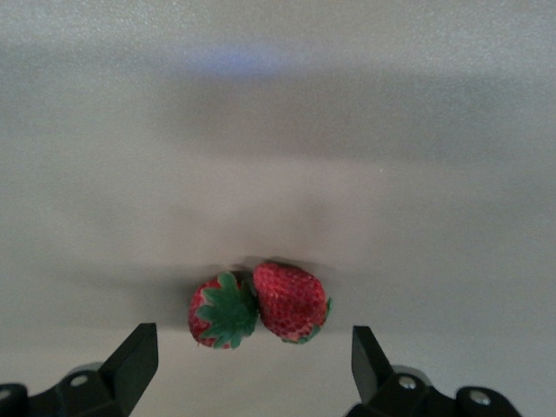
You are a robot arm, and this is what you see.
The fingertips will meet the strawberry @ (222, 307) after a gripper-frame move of 0.015 metres left, 0.018 metres up and 0.014 metres back.
